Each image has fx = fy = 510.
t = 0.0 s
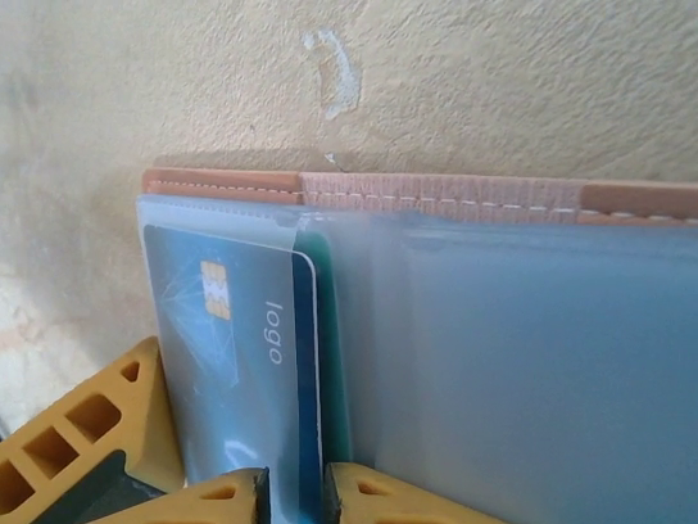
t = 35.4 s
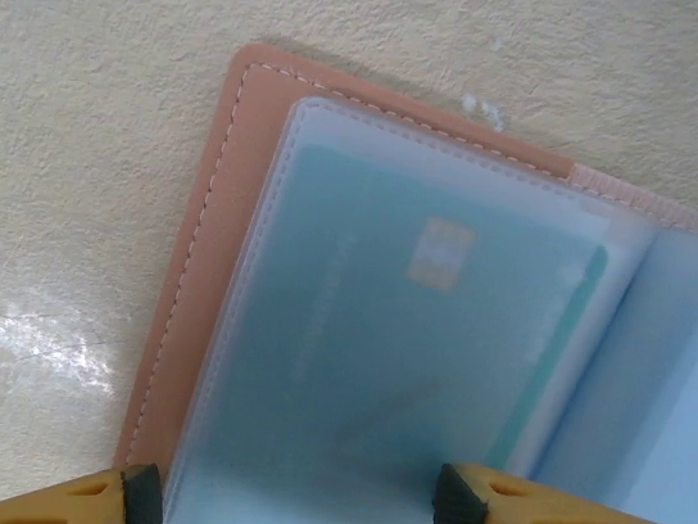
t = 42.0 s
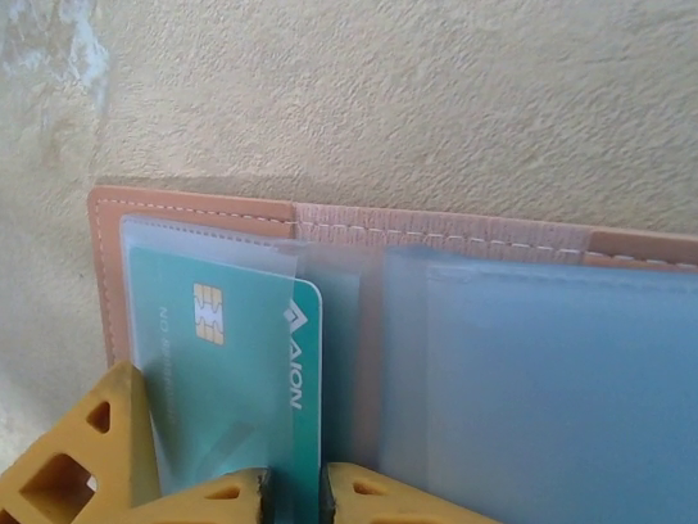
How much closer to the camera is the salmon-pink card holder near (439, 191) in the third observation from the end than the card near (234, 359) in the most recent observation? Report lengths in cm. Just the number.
2.4
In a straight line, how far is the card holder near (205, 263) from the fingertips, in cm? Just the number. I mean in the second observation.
4.5
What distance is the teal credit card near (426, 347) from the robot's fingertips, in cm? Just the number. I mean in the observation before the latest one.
3.5
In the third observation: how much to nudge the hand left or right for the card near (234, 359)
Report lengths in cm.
left 1.2
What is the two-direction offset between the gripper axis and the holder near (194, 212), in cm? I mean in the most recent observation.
left 2.2 / up 4.3
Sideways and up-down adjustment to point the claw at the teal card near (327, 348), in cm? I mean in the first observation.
right 0.5 / up 2.8
